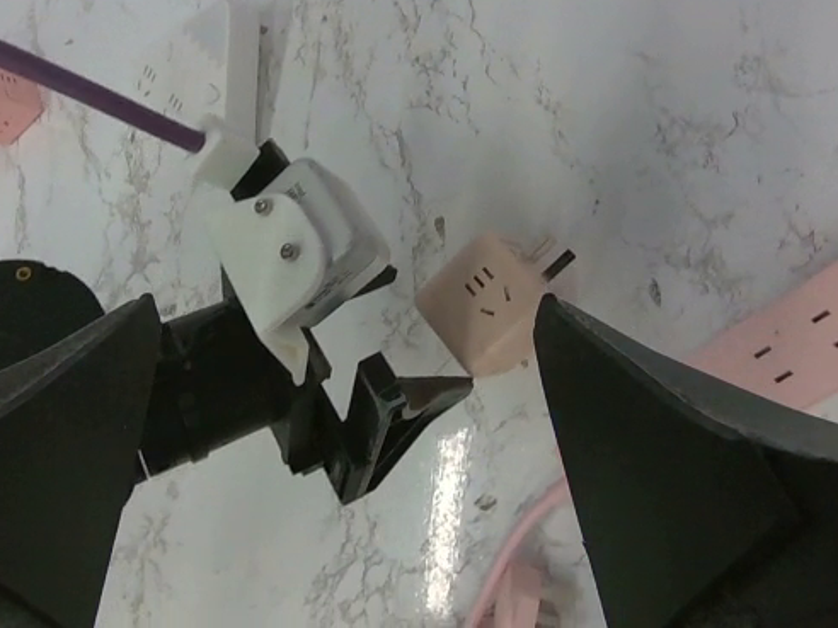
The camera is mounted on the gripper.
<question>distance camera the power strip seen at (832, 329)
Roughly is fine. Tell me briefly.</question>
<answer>Maybe 0.29 m.</answer>
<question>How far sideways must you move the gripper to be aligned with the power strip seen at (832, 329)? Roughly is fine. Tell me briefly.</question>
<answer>Just about 0.21 m to the right.</answer>
